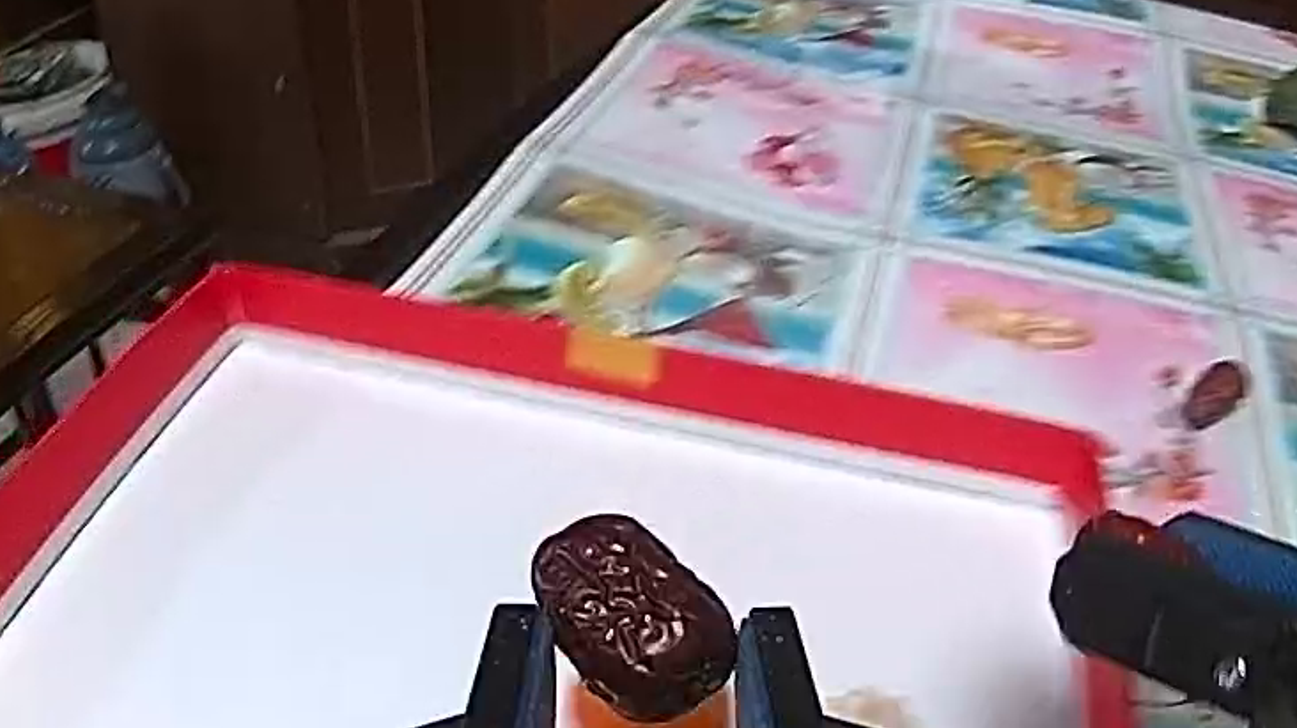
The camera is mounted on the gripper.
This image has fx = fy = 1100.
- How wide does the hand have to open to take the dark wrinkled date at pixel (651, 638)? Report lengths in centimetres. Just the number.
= 1.7
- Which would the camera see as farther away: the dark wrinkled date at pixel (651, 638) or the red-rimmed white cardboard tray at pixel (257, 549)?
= red-rimmed white cardboard tray
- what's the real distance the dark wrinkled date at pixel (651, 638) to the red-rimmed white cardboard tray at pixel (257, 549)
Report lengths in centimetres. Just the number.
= 17.3
